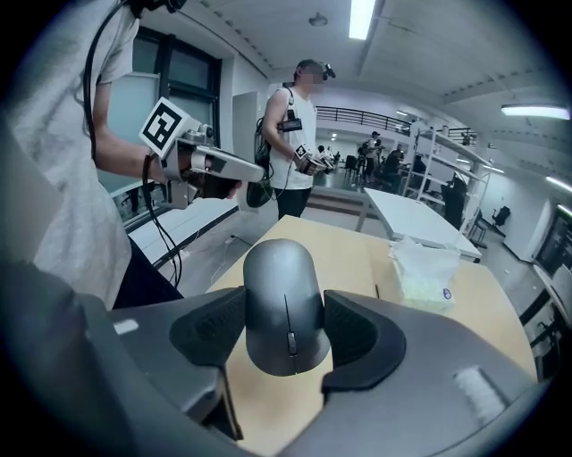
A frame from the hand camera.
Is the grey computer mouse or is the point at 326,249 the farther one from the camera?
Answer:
the point at 326,249
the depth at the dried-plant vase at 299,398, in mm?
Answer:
no dried-plant vase in this image
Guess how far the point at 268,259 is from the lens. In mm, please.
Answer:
99 mm
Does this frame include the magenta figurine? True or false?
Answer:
false
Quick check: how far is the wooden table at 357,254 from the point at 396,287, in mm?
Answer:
172 mm
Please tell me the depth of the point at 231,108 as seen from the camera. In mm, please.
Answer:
1593 mm
